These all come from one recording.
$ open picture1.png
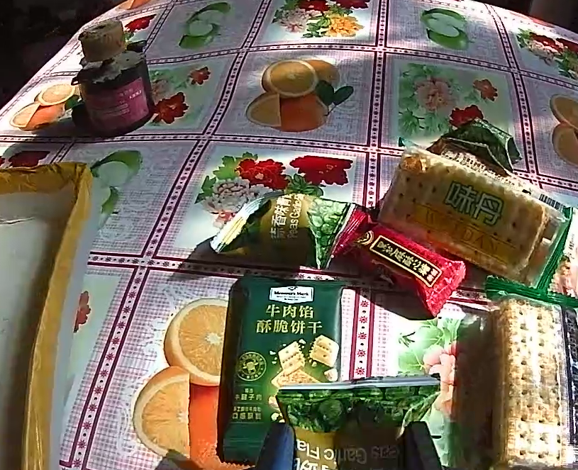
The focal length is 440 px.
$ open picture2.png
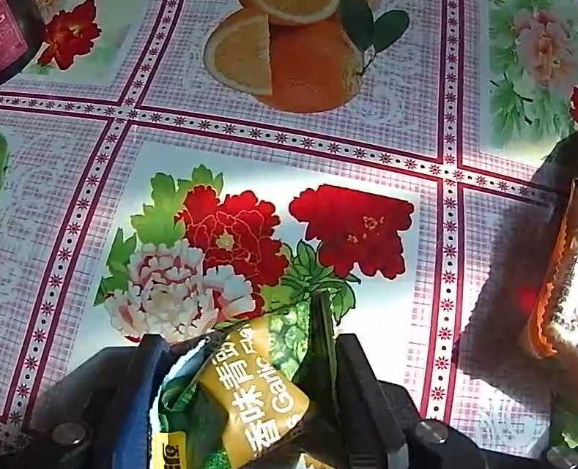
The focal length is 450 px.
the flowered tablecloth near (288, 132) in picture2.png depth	6.2 inches
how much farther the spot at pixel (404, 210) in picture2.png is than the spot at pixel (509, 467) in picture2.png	3.0 inches
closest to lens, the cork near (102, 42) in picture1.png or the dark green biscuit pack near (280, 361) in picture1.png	the dark green biscuit pack
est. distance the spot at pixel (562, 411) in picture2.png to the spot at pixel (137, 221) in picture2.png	6.1 inches
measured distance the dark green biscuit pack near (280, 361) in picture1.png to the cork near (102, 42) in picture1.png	10.1 inches
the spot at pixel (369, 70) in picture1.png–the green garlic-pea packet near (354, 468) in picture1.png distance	12.8 inches
